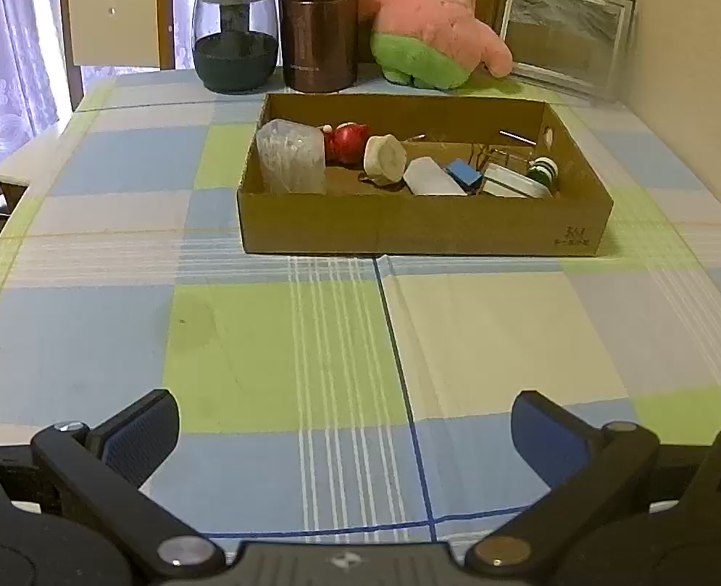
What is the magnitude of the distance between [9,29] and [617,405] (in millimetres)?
1845

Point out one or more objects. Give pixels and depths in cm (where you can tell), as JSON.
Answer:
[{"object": "red toy", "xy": [345, 143], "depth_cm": 55.4}, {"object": "blue clip", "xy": [464, 174]}, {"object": "dark glass jar", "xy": [236, 40]}, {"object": "shallow cardboard box", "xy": [421, 232], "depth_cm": 45.9}, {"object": "clear plastic bag", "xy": [290, 156]}, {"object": "pink star plush", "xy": [435, 22], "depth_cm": 65.5}]

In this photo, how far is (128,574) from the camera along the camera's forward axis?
5.4 cm

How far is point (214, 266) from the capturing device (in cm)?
46.1

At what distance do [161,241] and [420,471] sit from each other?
1.021 ft

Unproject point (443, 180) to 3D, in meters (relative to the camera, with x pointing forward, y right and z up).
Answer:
(0.493, 0.077, 0.104)

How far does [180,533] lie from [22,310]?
1.418 feet

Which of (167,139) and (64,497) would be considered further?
(167,139)

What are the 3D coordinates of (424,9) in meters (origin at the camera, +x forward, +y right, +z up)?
(0.656, 0.089, 0.380)

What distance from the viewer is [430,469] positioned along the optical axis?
33.5 centimetres

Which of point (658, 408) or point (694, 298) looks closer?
point (658, 408)

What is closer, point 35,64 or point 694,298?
point 694,298

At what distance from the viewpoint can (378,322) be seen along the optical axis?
428 millimetres

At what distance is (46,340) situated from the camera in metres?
0.385

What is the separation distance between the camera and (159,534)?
0.064 meters

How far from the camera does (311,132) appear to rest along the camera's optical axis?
44.7cm

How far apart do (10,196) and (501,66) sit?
1.224 m

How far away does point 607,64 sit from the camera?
71.5 cm
